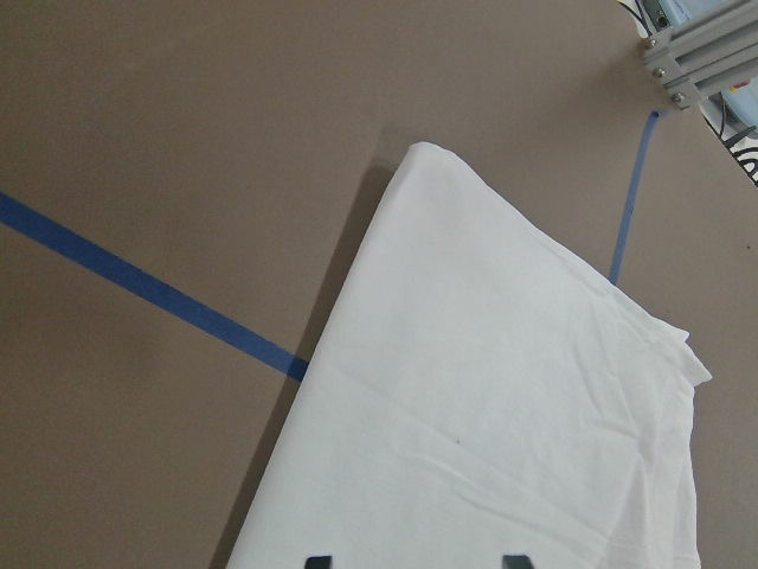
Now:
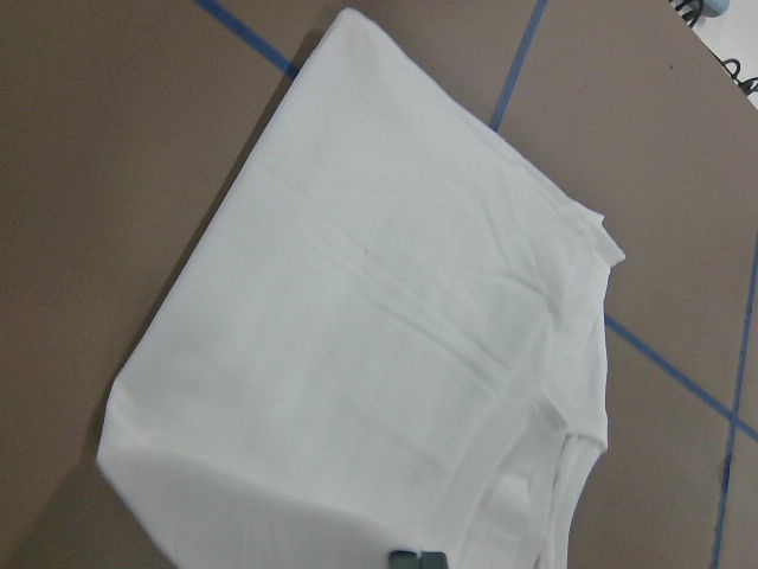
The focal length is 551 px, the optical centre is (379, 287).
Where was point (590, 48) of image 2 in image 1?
[678, 245]
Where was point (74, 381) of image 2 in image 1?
out of view
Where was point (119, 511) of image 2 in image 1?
out of view
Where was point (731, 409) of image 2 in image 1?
out of view
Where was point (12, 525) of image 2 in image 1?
out of view
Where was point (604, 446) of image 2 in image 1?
out of view
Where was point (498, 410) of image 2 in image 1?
out of view
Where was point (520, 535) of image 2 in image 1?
out of view
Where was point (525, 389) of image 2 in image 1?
out of view
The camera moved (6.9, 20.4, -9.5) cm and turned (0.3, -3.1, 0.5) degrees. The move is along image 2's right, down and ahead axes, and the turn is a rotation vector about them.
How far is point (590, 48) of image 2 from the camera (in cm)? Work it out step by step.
Same point in image 1: (678, 245)
Lens distortion: small
Without the rotation = (678, 245) rotated by (-0.3, 3.1, -0.5) degrees = (717, 244)
Disparity in y = 244 − 48 = 196 px
Pixels from centre = 244 − 287 = -43 px
Depth = (focal length × move down − pixels from centre × move ahead) ÷ disparity = (551 × 20.4 − (-43) × (-9.5)) ÷ 196 = (11240.4 − 408.5) ÷ 196 = 10831.9 ÷ 196 = 55.3 cm
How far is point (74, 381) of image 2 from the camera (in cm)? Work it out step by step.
Same point in image 1: out of view, so can't triangulate
Estimated depth ≈ 28.2 cm
